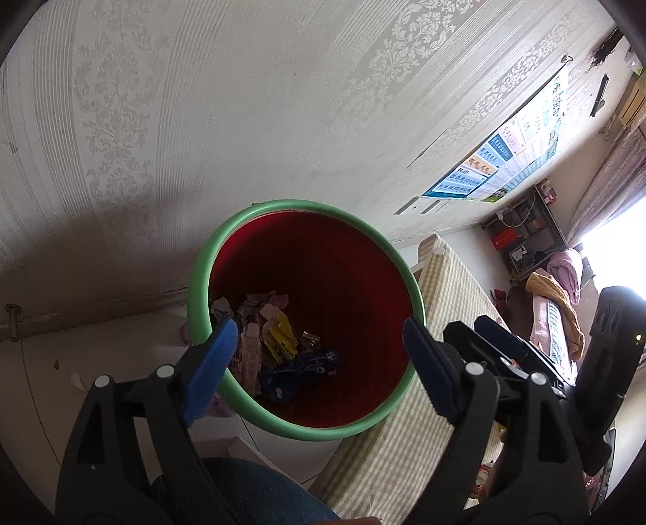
Which is the more faraway one, the spot at pixel x=298, y=154 or the spot at pixel x=338, y=105? Tell me briefly. Answer: The spot at pixel x=298, y=154, I'd say.
How far is the spot at pixel x=269, y=224 from the spot at pixel x=389, y=311? Tell me briefly. Answer: Roughly 18.1cm.
From this vantage point, how far off is the spot at pixel x=378, y=322? Answer in a sentence. Answer: It's 31.2cm away.
